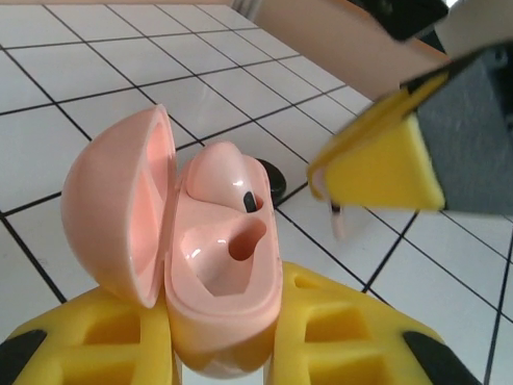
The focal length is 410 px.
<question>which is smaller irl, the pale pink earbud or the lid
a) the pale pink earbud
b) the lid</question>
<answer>a) the pale pink earbud</answer>
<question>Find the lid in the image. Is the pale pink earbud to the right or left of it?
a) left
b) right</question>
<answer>b) right</answer>
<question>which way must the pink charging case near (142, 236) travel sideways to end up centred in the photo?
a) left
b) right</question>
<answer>b) right</answer>
